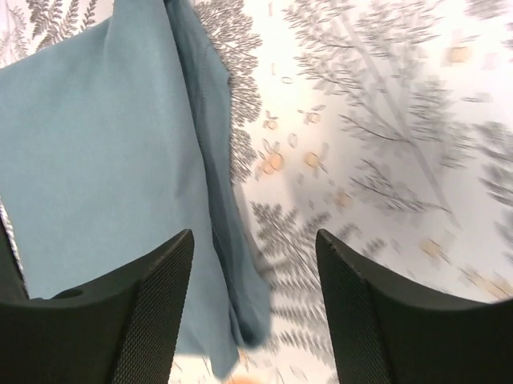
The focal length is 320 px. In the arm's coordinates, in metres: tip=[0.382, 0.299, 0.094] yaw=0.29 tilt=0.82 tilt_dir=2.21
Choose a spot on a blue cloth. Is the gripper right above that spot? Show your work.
Blue cloth: pixel (106, 116)
Where the gripper would land: (291, 212)
Gap right in the picture ≈ -0.136 m
Gap up in the picture ≈ 0.068 m
Picture right, in the arm's axes = (cos(yaw), sin(yaw)) = (cos(0.29), sin(0.29)) = (0.958, 0.286)
Picture up, in the arm's axes = (-sin(yaw), cos(yaw)) = (-0.286, 0.958)
Move = gap right × picture right + gap up × picture up = -0.136 × (0.958, 0.286) + 0.068 × (-0.286, 0.958) = (-0.150, 0.026) m
New position = tip + move = (0.382, 0.299) + (-0.150, 0.026) = (0.232, 0.325) m
Length of the move = √((-0.150)² + 0.026²) = 0.152 m
Lined up (within 0.02 m)? 0.152 ≥ 0.02, so no
